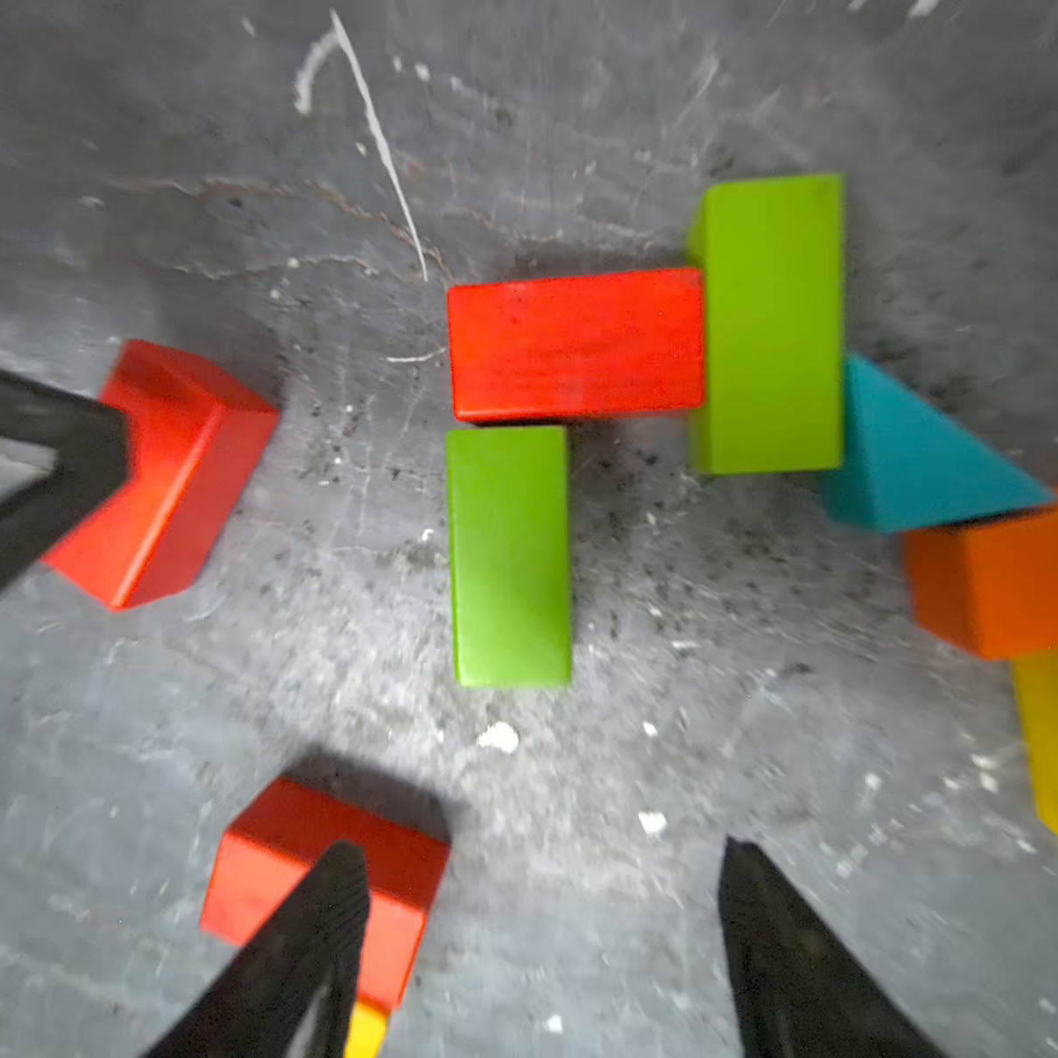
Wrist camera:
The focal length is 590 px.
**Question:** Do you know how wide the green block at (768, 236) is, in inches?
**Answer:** approximately 1.2 in

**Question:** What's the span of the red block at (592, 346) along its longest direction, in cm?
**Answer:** approximately 5.9 cm

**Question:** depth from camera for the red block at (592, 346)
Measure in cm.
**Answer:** approximately 13.7 cm

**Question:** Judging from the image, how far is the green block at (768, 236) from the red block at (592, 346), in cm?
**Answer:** approximately 4.4 cm

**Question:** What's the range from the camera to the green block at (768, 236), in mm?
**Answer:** approximately 131 mm

